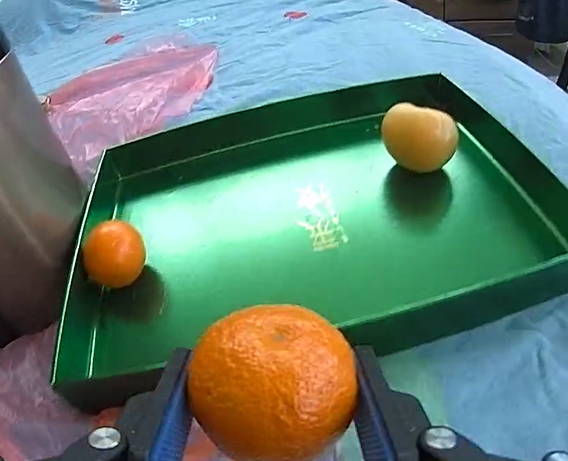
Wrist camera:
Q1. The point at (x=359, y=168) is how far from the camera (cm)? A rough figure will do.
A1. about 30 centimeters

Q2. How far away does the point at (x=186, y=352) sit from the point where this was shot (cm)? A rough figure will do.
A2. about 11 centimeters

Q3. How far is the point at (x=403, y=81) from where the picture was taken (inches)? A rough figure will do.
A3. about 13 inches

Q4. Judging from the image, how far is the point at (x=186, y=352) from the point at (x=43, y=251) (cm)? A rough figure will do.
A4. about 18 centimeters

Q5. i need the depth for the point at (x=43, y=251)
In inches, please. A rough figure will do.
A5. about 9 inches

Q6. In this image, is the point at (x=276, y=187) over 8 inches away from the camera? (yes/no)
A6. yes

